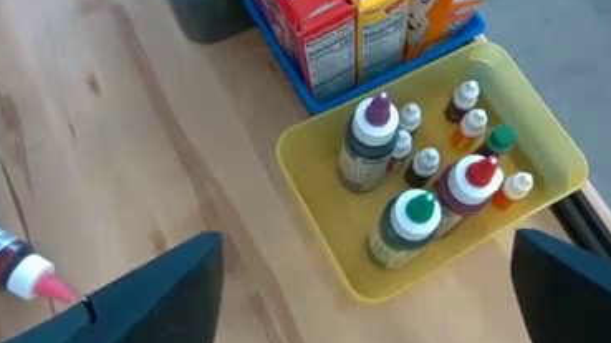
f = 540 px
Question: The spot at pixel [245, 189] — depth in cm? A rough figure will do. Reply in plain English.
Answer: 41cm or so.

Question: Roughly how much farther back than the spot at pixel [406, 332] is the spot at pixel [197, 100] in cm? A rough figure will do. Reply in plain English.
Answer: 6cm.

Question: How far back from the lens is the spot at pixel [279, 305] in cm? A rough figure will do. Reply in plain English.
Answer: Roughly 38cm.

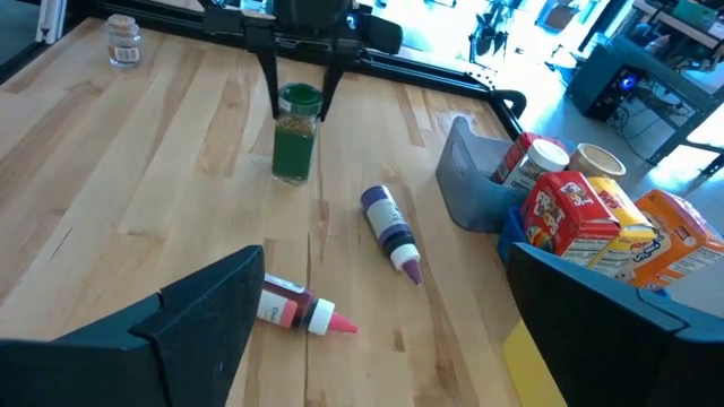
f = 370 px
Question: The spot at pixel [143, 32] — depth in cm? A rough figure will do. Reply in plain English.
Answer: 58cm or so.

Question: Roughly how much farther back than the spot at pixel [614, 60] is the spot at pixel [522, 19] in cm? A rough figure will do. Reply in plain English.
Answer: 112cm.

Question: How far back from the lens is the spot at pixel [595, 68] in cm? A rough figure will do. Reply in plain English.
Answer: Roughly 319cm.

